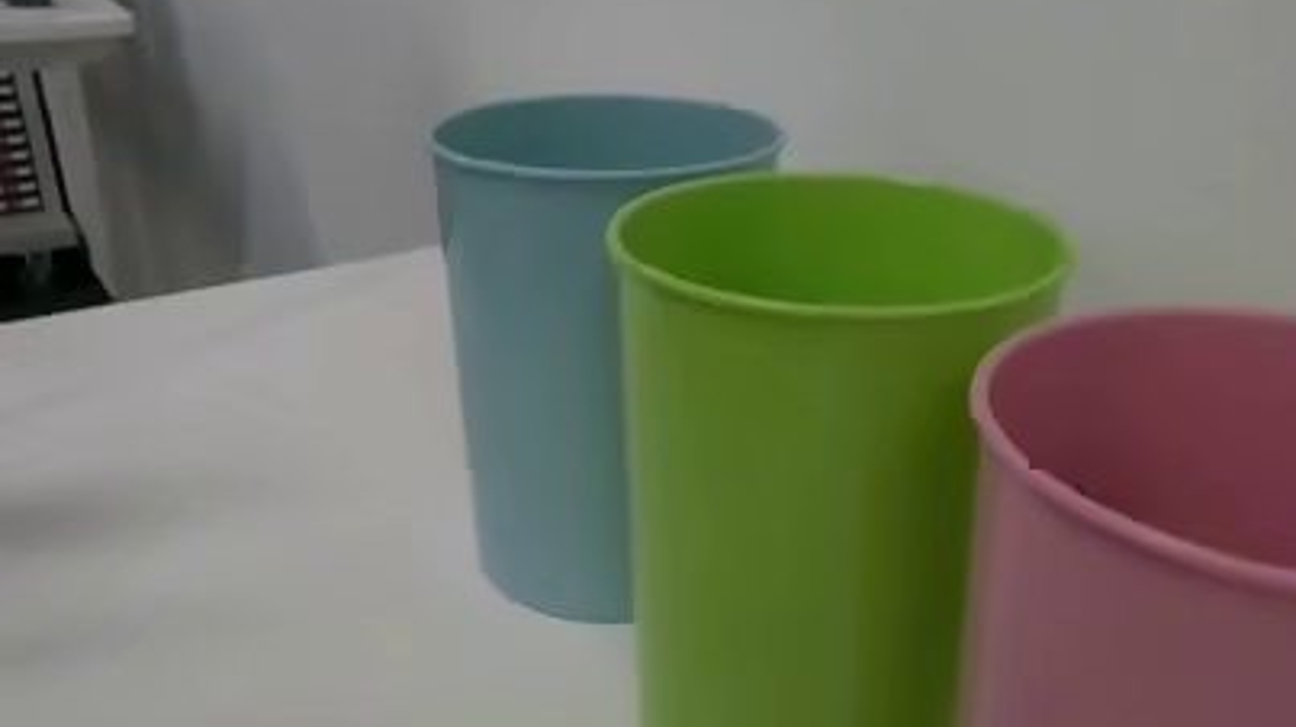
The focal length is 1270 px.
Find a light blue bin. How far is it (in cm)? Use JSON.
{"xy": [522, 217], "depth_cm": 51.9}
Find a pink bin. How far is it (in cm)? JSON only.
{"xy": [1172, 574], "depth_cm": 26.2}
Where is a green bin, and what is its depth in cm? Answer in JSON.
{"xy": [802, 445], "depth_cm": 40.1}
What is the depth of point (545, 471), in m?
0.58
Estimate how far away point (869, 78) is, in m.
0.71
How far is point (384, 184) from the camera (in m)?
1.34
